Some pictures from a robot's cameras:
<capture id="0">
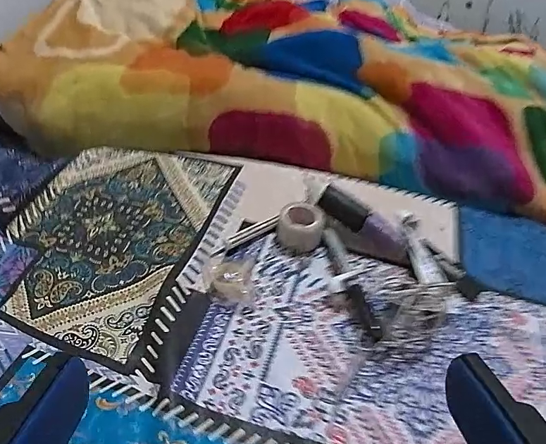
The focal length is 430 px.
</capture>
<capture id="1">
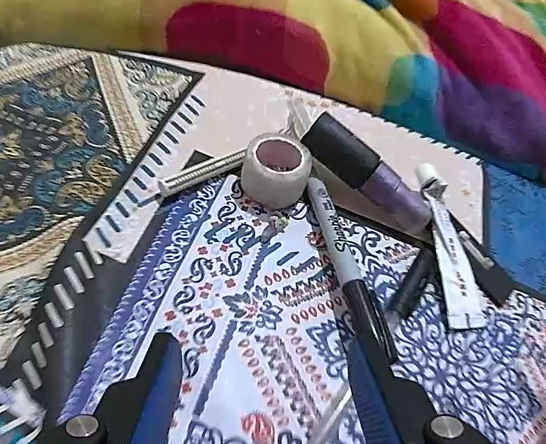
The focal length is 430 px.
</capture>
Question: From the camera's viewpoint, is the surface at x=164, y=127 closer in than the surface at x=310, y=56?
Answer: yep

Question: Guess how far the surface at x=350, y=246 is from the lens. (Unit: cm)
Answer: 23.8

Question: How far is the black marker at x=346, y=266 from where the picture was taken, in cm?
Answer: 21.8

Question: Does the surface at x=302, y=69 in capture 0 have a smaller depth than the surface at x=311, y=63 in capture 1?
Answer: nope

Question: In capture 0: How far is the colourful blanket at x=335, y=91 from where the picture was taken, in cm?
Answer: 50.2

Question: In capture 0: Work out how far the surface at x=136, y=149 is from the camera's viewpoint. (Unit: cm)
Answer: 47.8

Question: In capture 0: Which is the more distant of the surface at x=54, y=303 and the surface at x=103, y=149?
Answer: surface at x=103, y=149

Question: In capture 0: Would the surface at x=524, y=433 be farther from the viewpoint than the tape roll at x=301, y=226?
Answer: nope

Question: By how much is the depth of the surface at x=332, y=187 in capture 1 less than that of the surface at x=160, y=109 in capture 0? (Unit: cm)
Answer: 21.2

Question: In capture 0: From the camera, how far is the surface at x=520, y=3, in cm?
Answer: 173.1

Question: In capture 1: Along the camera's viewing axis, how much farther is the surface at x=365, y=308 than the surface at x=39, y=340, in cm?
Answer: 3.5

